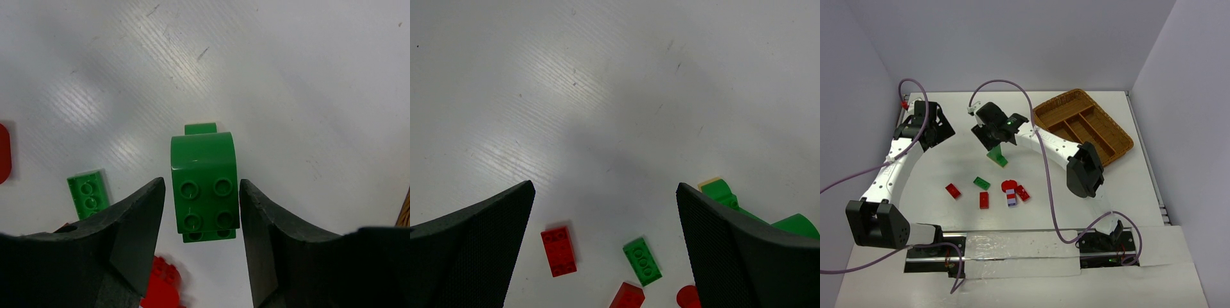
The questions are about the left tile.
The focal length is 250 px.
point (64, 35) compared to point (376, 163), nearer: Point (64, 35).
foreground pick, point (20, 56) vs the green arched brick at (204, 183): The green arched brick at (204, 183).
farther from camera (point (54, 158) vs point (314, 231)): Point (54, 158).
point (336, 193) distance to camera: 288 millimetres.
